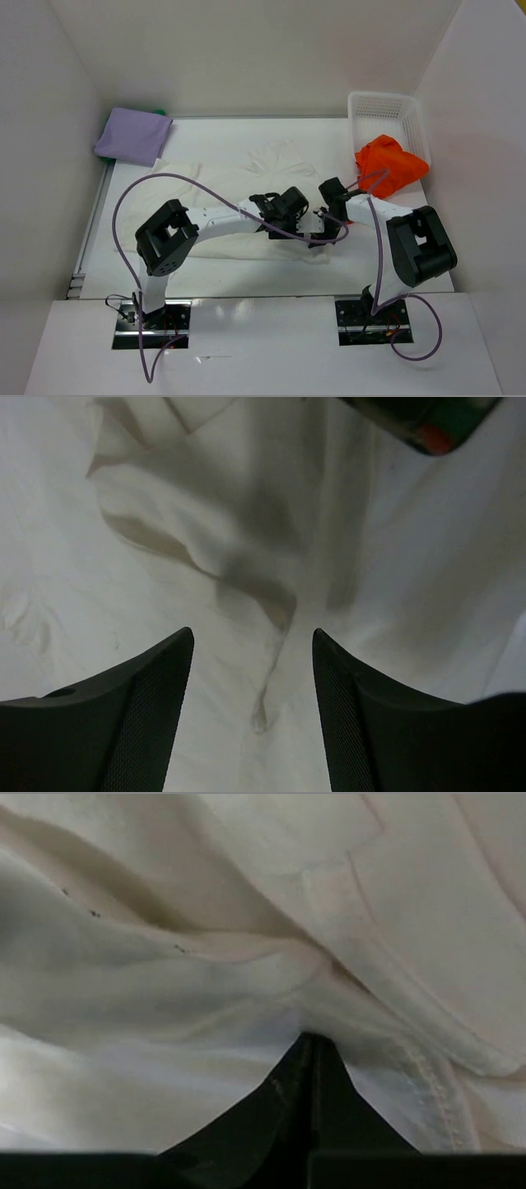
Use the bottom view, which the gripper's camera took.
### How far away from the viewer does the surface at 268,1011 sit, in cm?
The depth is 13.0 centimeters.

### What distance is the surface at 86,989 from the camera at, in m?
Depth: 0.151 meters.

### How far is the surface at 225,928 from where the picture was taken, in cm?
I'd estimate 11.9 centimeters.

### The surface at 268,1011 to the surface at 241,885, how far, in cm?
roughly 3.2 centimeters

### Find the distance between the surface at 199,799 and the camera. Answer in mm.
Approximately 96 millimeters.

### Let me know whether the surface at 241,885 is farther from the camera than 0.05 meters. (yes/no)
Yes

